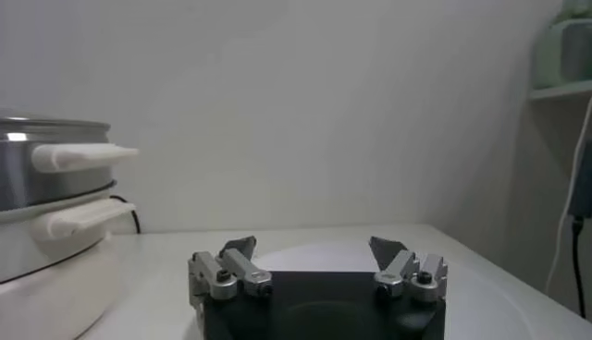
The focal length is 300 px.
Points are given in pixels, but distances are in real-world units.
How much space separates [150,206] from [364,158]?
0.474 metres

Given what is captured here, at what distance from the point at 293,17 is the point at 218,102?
23.0cm

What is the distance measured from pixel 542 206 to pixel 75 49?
1.071m

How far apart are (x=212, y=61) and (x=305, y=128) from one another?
0.774ft

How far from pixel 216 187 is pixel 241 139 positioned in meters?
0.117

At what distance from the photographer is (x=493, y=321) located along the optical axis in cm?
30.7

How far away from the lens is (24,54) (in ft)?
2.001

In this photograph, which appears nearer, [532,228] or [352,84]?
[352,84]

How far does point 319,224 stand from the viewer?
67.4 centimetres

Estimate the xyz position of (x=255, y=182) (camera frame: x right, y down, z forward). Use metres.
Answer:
(-0.094, 0.024, 0.652)

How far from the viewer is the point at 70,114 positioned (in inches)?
24.53

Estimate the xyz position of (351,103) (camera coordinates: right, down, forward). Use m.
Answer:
(0.111, -0.144, 0.639)

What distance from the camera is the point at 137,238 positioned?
2.029ft

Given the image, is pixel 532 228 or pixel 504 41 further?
pixel 532 228

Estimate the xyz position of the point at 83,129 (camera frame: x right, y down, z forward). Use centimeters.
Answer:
(-22.6, -4.3, 31.4)

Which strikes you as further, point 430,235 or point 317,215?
point 317,215

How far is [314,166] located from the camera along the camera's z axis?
25.75 inches

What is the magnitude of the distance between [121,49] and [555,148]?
960mm

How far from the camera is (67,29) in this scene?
60.7 centimetres

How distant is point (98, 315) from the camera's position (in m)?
0.333

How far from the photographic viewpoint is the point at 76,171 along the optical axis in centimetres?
30.0
